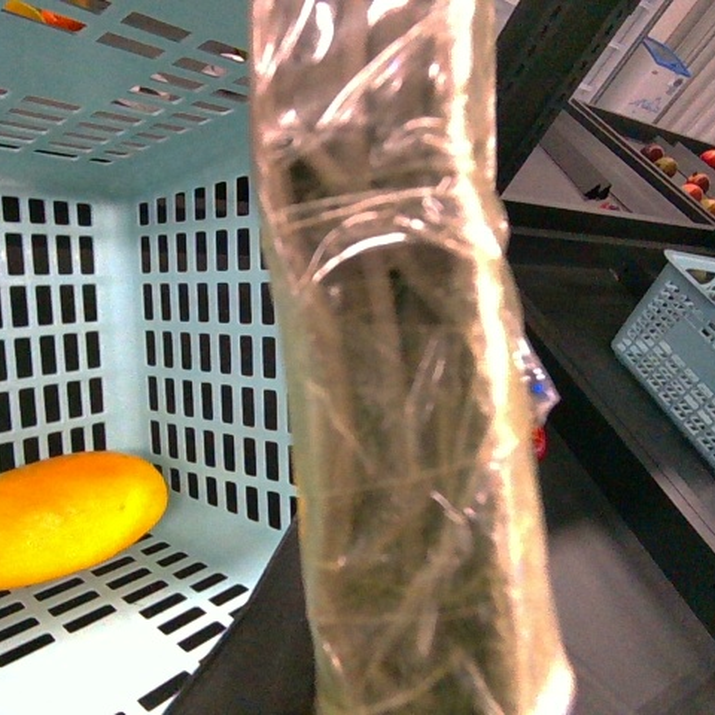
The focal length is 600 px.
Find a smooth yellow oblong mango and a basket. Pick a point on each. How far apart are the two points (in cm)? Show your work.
Smooth yellow oblong mango: pixel (45, 520), depth ≈ 27.7 cm
Basket: pixel (48, 279), depth ≈ 31.5 cm
Offset across the image ≈ 11.9 cm
Depth offset = 31.5 − 27.7 = 3.8 cm
Straight-line distance = √(offset across the image² + depth offset²) = √(11.9² + 3.8²) = 12.5 cm
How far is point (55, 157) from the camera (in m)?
0.269
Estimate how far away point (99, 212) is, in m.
0.327
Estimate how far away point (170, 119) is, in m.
0.241
